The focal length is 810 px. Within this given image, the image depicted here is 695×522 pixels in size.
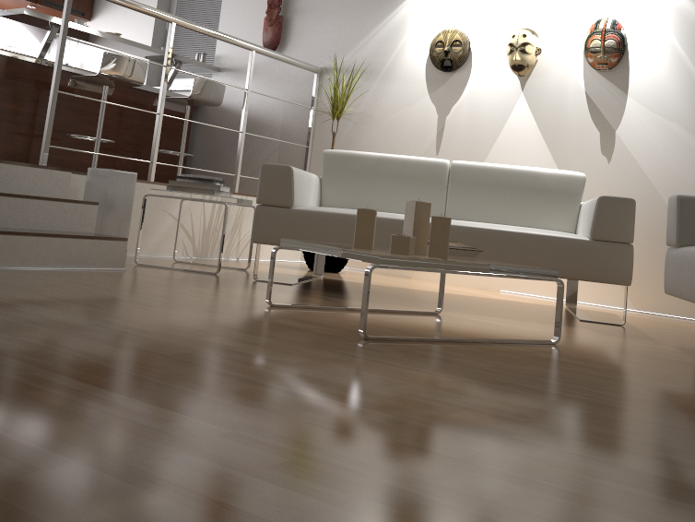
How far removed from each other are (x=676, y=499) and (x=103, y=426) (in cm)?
83

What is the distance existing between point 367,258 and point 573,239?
1.53 metres

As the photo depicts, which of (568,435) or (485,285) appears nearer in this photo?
(568,435)

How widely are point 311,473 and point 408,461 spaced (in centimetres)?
18

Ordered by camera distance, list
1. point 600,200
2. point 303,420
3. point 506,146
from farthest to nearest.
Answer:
point 506,146 > point 600,200 > point 303,420

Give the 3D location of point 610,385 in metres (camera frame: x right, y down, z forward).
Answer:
(0.66, 0.31, 2.12)

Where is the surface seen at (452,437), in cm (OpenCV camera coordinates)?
(18, 29, 143)

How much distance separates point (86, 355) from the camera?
1.78m

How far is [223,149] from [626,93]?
332 cm

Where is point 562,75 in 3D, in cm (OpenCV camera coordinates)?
(137, -117, 502)

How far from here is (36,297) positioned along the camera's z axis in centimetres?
260

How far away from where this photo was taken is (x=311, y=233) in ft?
12.8

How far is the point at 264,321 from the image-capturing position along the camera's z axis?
8.61 ft

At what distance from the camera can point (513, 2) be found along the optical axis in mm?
5208

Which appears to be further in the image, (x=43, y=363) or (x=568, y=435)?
(x=43, y=363)

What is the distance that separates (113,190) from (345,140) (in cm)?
214

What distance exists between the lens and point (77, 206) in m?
3.91

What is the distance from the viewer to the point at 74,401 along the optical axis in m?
1.39

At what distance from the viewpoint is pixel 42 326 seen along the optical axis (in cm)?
207

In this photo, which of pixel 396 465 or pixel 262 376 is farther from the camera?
pixel 262 376

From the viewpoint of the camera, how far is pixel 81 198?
4513mm

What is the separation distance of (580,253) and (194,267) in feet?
6.72

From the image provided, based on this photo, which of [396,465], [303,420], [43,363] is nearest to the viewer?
[396,465]
